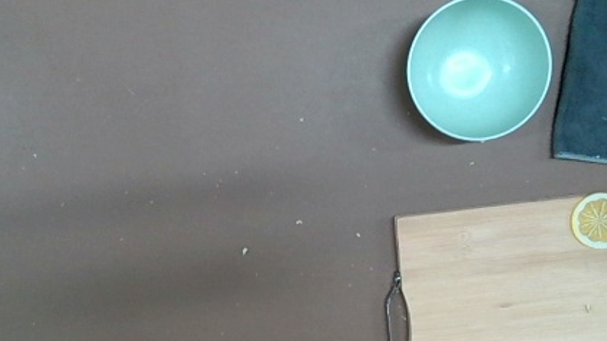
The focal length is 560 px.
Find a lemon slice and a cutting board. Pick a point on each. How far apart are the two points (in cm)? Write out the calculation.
Lemon slice: at (601, 216), depth: about 56.7 cm
Cutting board: at (521, 312), depth: about 58.8 cm
Offset across the image: about 12.7 cm
Depth offset = 58.8 - 56.7 = 2.1 cm
Total distance = sqrt(offset across the image^2 + depth offset^2) = sqrt(12.7^2 + 2.1^2) = 12.9 cm
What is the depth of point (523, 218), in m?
0.574
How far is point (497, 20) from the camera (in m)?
0.530
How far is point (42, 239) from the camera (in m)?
0.610
